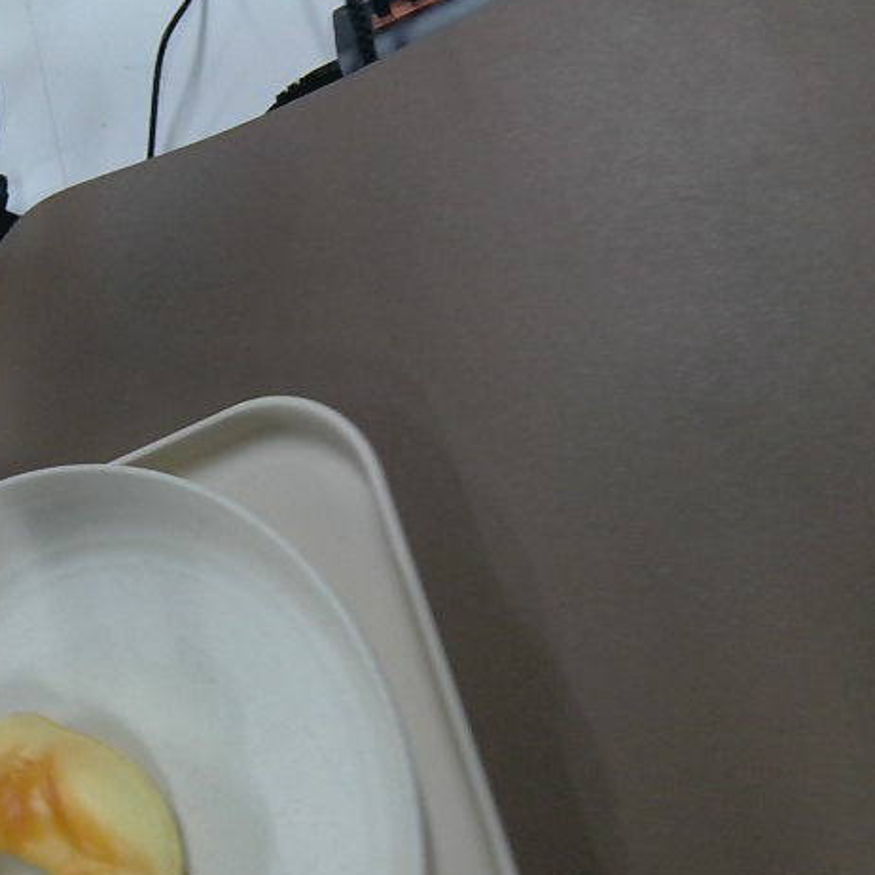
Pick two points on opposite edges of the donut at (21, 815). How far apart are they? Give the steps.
Real span: about 3.7 cm
Edges: (18, 714), (18, 860)
Span in pixels = 860 - 714 = 146 px
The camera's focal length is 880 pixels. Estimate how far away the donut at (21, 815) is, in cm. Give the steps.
Distance from the camera = focal length * real span / span in pixels = 880 * 3.7 / 146 = 22.3 cm
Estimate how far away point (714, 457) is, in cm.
21.9
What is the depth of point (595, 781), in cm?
21.2
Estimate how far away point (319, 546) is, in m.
0.244
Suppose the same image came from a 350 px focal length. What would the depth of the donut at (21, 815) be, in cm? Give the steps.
Distance from the camera = focal length * real span / span in pixels = 350 * 3.7 / 146 = 8.9 cm
